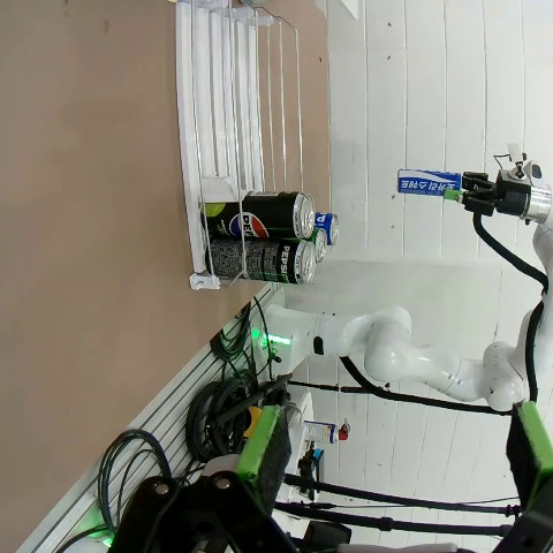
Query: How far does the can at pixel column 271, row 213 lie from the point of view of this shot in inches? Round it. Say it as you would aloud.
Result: nineteen inches
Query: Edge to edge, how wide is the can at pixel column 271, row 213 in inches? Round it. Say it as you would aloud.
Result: two inches
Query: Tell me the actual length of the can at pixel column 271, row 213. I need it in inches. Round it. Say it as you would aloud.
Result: five inches
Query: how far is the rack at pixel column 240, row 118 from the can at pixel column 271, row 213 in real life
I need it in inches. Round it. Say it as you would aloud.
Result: eight inches
